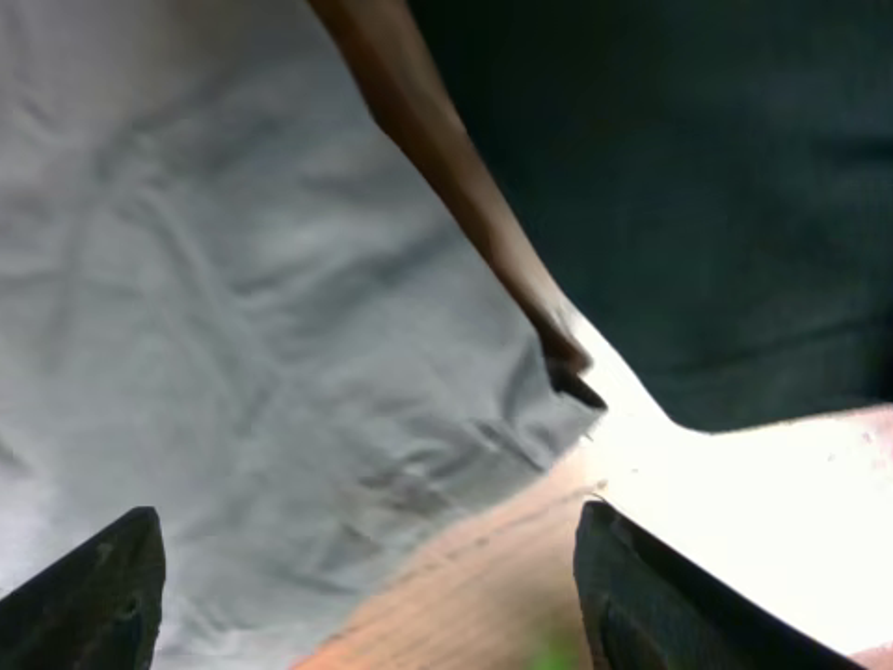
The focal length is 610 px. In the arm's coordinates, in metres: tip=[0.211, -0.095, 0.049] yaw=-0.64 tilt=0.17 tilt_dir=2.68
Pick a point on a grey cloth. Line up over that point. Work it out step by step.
Grey cloth: pixel (140, 298)
Where the gripper would land: (407, 359)
Error right in the picture ≈ -0.071 m
Error up in the picture ≈ 0.011 m
Picture right, in the arm's axes = (cos(yaw), sin(yaw)) = (cos(-0.64), sin(-0.64)) = (0.802, -0.597)
Picture up, in the arm's axes = (-sin(yaw), cos(yaw)) = (0.597, 0.802)
Move = error right × picture right + error up × picture up = -0.071 × (0.802, -0.597) + 0.011 × (0.597, 0.802) = (-0.050, 0.051) m
New position = tip + move = (0.211, -0.095) + (-0.050, 0.051) = (0.161, -0.044) m
Length of the move = √((-0.050)² + 0.051²) = 0.071 m
Lined up before moving (within 0.02 m)? 0.071 ≥ 0.02, so no
